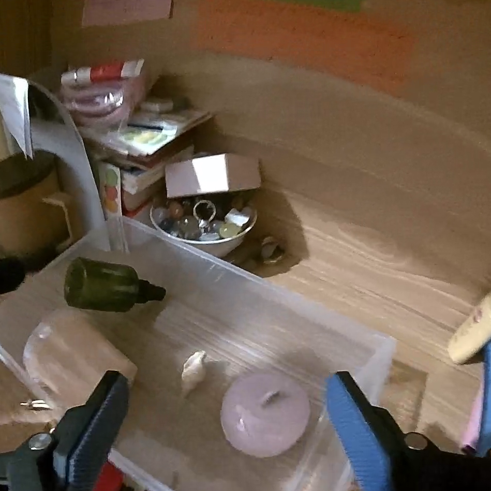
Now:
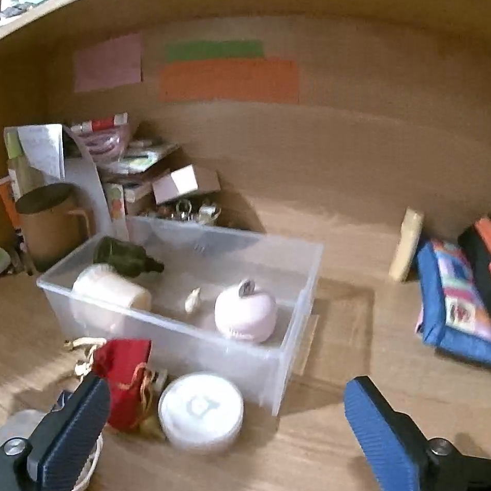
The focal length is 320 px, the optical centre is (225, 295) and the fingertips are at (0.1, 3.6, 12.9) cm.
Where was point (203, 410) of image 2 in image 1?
out of view
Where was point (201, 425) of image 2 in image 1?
out of view
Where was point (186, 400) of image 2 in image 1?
out of view
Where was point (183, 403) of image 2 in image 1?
out of view
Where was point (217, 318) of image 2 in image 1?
[222, 421]
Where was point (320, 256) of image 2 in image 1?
[382, 359]
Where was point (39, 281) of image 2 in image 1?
out of view
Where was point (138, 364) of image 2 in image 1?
out of view
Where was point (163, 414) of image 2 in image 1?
out of view
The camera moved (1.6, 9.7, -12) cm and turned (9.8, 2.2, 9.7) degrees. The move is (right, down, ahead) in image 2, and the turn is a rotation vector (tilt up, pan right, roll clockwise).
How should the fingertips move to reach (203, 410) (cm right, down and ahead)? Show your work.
Match in image 1: out of view, so can't triangulate
Depth: about 22.8 cm
Right of the camera: about -1.7 cm
Down from the camera: about 8.5 cm
Offset = (right, down, depth) - fingertips = (-1.7, 8.5, 22.8) - (0.1, 3.6, 12.9) = (-1.8, 4.9, 9.9) cm
If I closed now, would that point be between the fingertips? no
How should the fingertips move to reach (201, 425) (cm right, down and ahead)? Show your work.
Match in image 1: out of view, so can't triangulate
Depth: about 21.8 cm
Right of the camera: about -1.8 cm
Down from the camera: about 9.3 cm
Offset = (right, down, depth) - fingertips = (-1.8, 9.3, 21.8) - (0.1, 3.6, 12.9) = (-1.9, 5.7, 8.9) cm
If I closed now, would that point be between the fingertips? no
